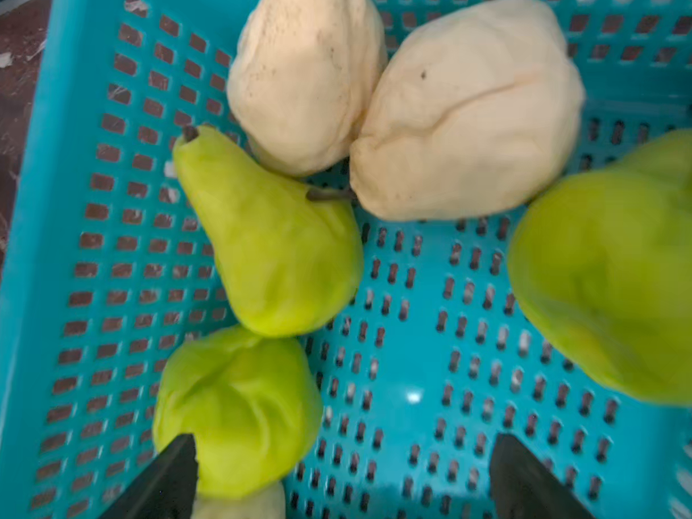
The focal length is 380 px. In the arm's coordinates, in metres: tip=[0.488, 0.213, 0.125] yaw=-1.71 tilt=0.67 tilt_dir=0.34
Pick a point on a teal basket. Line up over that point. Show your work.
Teal basket: at (419, 349)
Where the gripper would land: (411, 373)
Error right in the image ≈ 0.004 m
Error up in the image ≈ 0.012 m
Image right, in the arm's axes = (cos(yaw), sin(yaw)) = (cos(-1.71), sin(-1.71)) = (-0.139, -0.990)
Image up, in the arm's axes = (-sin(yaw), cos(yaw)) = (0.990, -0.139)
Move = error right * image right + error up * image up = 0.004 * (-0.139, -0.990) + 0.012 * (0.990, -0.139) = (0.011, -0.006) m
Goal = tip + move = (0.488, 0.213) + (0.011, -0.006) = (0.499, 0.207) m
Distance to move = sqrt(0.011^2 + (-0.006)^2) = 0.013 m
Already lined up (within 0.02 m)? 0.013 < 0.02, so yes
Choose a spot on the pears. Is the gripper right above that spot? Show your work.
Pears: at (270, 248)
Where the gripper would land: (411, 373)
Error right in the image ≈ -0.041 m
Error up in the image ≈ 0.052 m
Image right, in the arm's axes = (cos(yaw), sin(yaw)) = (cos(-1.71), sin(-1.71)) = (-0.139, -0.990)
Image up, in the arm's axes = (-sin(yaw), cos(yaw)) = (0.990, -0.139)
Move = error right * image right + error up * image up = -0.041 * (-0.139, -0.990) + 0.052 * (0.990, -0.139) = (0.057, 0.033) m
Goal = tip + move = (0.488, 0.213) + (0.057, 0.033) = (0.545, 0.246) m
Distance to move = sqrt(0.057^2 + 0.033^2) = 0.066 m
Lined up (within 0.02 m)? 0.066 >= 0.02, so no
